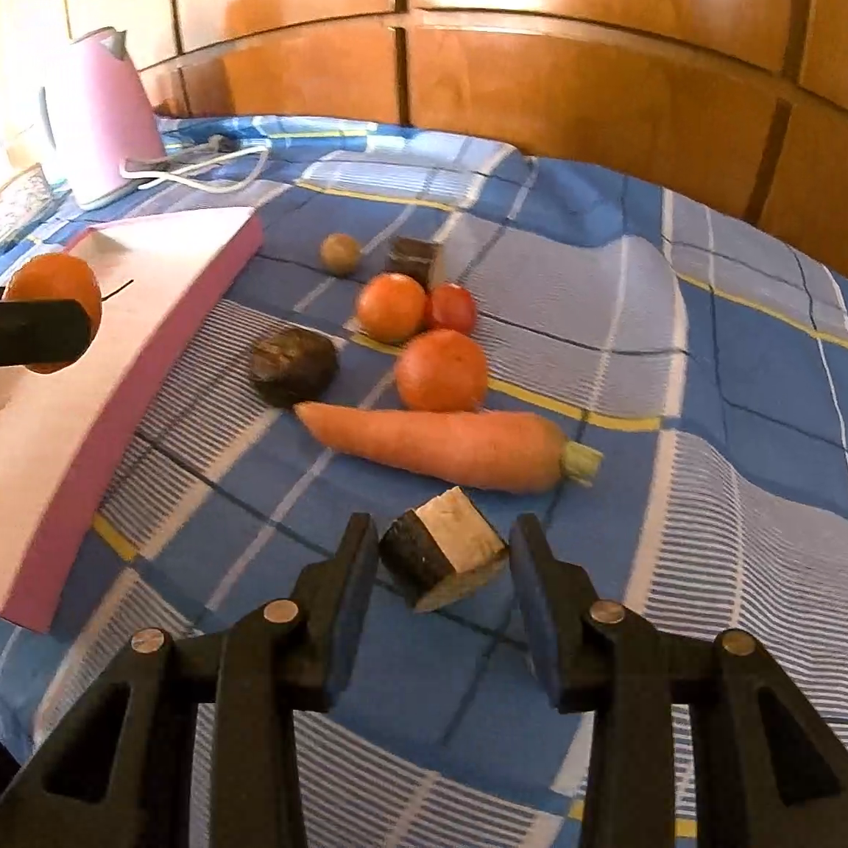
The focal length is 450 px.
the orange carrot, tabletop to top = 0.024m
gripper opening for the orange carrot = 0.025m
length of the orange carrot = 0.109m
